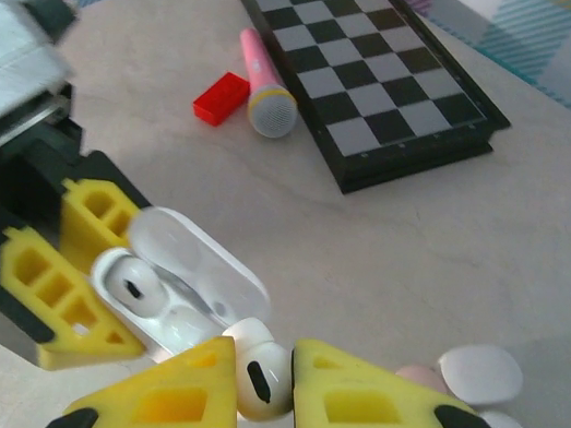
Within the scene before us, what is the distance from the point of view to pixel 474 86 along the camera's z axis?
0.47 metres

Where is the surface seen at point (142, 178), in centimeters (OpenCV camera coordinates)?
(-14.7, -3.6, 43.0)

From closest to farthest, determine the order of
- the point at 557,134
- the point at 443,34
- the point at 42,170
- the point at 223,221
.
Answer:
the point at 42,170, the point at 223,221, the point at 557,134, the point at 443,34

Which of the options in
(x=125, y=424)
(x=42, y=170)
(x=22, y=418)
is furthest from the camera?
(x=22, y=418)

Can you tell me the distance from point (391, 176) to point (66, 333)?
36.0 centimetres

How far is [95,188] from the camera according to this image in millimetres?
155

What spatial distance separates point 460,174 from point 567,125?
0.524ft

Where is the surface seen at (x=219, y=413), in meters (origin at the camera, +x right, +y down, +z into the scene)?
(-0.010, 0.029, 0.063)

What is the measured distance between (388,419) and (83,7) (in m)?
0.74

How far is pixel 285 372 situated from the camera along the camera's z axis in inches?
3.45

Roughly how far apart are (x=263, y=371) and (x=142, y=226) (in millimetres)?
83

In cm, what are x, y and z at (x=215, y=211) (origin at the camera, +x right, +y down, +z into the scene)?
(-6.9, -0.3, 41.6)

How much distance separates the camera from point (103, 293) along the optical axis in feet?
0.47

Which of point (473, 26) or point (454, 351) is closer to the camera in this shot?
point (454, 351)

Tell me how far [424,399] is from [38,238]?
13.0cm

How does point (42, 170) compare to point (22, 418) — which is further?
point (22, 418)

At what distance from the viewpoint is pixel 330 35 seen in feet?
1.65

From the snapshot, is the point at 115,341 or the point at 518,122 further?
the point at 518,122

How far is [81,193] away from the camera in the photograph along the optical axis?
151mm

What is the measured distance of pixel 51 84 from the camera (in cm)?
10.3

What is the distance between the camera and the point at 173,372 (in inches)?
2.93

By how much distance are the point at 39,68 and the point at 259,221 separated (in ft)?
1.04

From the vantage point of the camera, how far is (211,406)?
65mm
